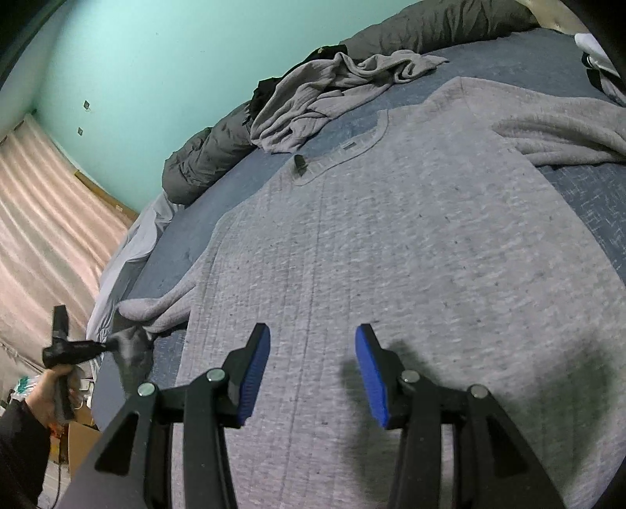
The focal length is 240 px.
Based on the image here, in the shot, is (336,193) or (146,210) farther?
(146,210)

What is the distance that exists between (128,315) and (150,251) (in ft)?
2.686

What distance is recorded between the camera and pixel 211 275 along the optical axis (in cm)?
34.4

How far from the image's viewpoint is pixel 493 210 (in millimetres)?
138

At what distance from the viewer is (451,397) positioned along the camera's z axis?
67 millimetres

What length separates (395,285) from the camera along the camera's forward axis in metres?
0.171

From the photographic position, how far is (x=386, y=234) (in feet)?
0.667

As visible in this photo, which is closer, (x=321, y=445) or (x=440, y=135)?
(x=321, y=445)

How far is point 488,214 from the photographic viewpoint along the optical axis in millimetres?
140

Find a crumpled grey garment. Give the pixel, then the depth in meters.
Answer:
[313, 106], 0.544 meters

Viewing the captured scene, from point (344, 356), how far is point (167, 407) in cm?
12.9

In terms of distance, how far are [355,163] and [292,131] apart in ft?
1.157

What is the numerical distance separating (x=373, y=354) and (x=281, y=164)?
0.532 metres

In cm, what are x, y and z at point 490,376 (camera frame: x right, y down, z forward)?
(9.8, 6.0, 9.5)

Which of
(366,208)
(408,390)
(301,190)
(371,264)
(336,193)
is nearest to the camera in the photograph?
(408,390)

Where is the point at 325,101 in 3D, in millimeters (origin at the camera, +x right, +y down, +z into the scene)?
(36, -447, 534)

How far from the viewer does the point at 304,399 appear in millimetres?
167

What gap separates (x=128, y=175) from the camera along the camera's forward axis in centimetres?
136.6
